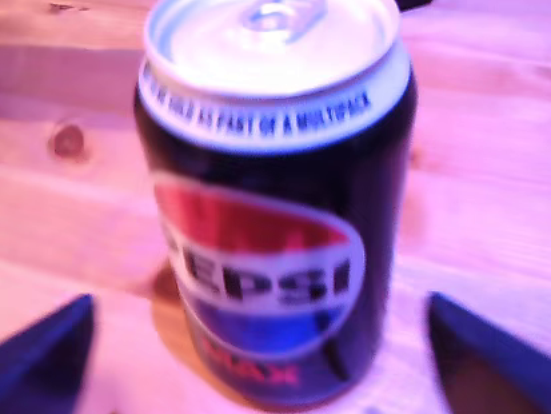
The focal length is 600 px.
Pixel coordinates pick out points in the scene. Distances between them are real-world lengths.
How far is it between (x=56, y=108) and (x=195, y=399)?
18.2cm

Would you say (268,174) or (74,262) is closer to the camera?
(268,174)

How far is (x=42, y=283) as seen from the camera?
22.7 cm

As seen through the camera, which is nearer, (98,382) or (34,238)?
(98,382)

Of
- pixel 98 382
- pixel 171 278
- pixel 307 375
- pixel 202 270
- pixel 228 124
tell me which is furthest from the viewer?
pixel 171 278

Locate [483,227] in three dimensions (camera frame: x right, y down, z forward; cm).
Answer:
(8.1, 0.8, 23.9)

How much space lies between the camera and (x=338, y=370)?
17.8cm

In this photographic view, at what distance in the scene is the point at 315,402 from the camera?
188mm

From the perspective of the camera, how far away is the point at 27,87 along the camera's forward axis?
322mm

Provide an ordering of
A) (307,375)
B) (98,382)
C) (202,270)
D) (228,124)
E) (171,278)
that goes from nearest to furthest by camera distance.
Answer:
(228,124) < (202,270) < (307,375) < (98,382) < (171,278)

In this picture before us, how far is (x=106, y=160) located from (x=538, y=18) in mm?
256

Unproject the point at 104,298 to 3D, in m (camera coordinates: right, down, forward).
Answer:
(-0.063, 0.034, 0.221)

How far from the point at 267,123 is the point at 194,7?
0.04 m

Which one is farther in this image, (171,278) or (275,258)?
(171,278)

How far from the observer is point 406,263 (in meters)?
0.23

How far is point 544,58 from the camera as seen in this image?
320 millimetres

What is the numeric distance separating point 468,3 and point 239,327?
0.29m

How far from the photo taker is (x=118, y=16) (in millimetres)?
374

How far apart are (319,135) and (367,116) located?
0.01 meters

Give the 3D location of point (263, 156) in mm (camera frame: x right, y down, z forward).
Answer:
(-2, -10, 118)

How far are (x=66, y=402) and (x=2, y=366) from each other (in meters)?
0.02

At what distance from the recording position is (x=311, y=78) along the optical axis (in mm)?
115

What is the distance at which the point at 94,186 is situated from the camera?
0.26m
